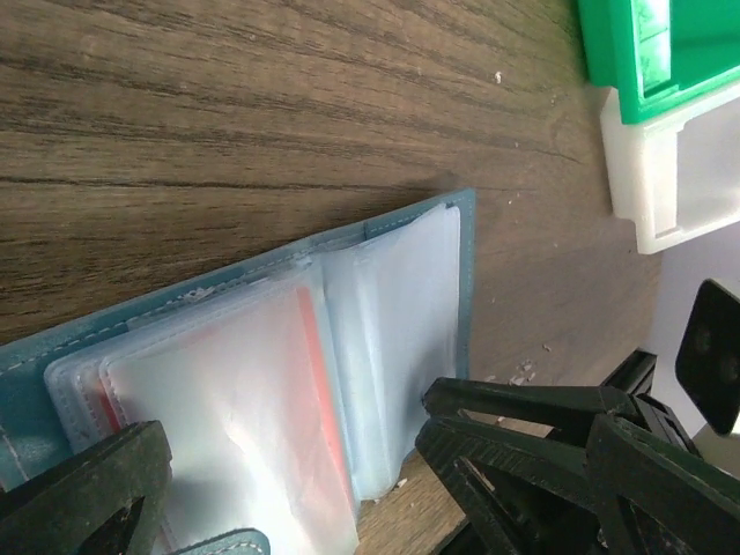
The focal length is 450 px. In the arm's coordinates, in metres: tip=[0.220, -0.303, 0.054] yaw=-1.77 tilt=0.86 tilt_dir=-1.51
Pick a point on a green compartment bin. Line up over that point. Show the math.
Green compartment bin: pixel (666, 52)
Spot straight below the gripper: (280, 396)
Gap right in the picture ≈ 0.224 m
Gap up in the picture ≈ 0.114 m
Picture right, in the arm's axes = (cos(yaw), sin(yaw)) = (cos(-1.77), sin(-1.77)) = (-0.198, -0.980)
Picture up, in the arm's axes = (-sin(yaw), cos(yaw)) = (0.980, -0.198)
Move = gap right * picture right + gap up * picture up = 0.224 * (-0.198, -0.980) + 0.114 * (0.980, -0.198) = (0.067, -0.242) m
Target = tip + move = (0.220, -0.303) + (0.067, -0.242) = (0.287, -0.545) m
Length of the move = sqrt(0.067^2 + (-0.242)^2) = 0.251 m
Lined up already (within 0.02 m)? 0.251 >= 0.02, so no
